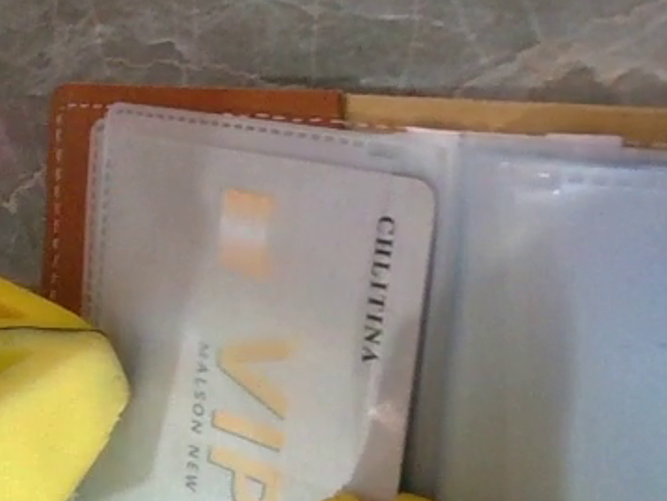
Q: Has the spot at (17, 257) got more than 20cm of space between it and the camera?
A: no
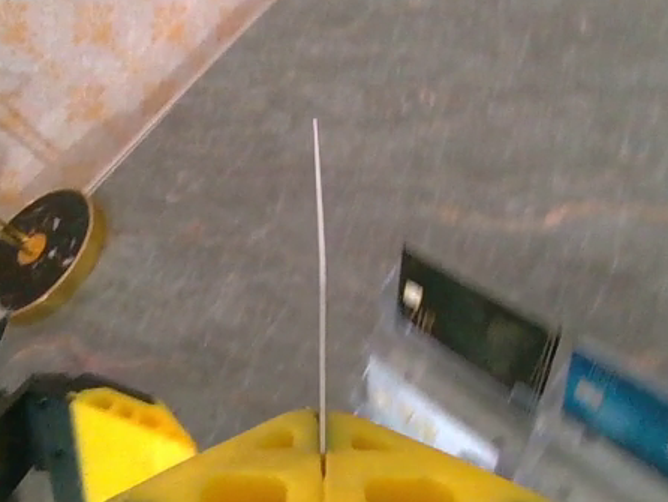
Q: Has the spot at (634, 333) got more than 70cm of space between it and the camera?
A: no
